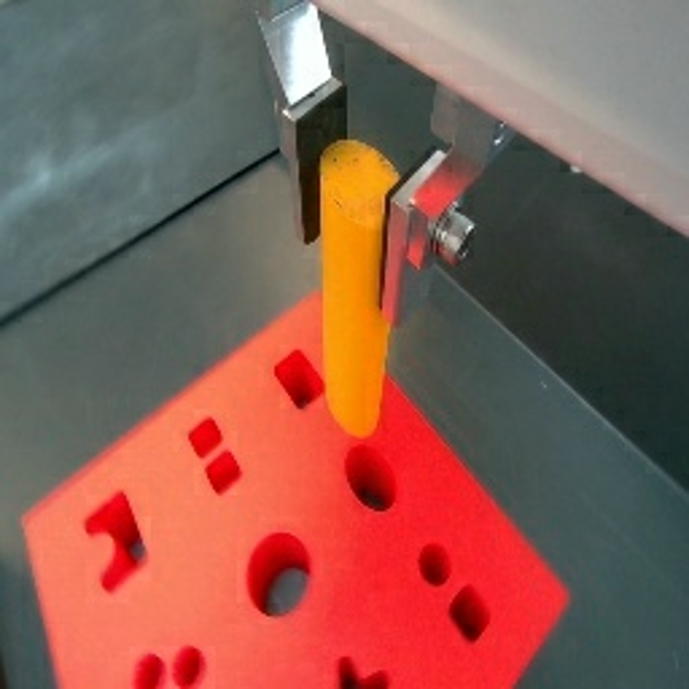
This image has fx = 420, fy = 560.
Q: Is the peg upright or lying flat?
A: The peg is upright.
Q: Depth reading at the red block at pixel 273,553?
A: 26.0 cm
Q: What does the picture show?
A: A metal gripper holds a yellow-orange cylindrical peg above a red board with holes of various shapes.
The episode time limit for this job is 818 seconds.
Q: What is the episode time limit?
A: 818 seconds
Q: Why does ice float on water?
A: Ice floats because it is less dense than liquid water.
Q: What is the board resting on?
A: It rests on a plain, smooth grey surface.
